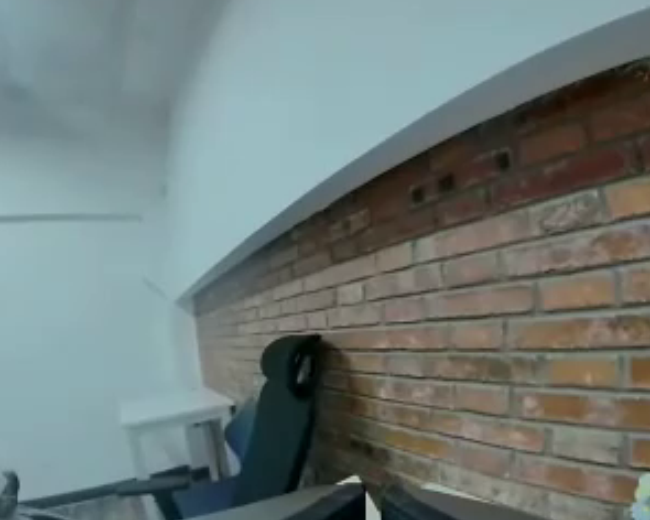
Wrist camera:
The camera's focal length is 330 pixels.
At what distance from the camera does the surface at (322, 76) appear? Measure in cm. 72.8
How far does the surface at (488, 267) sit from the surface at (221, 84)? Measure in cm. 142.1
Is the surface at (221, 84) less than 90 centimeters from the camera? No
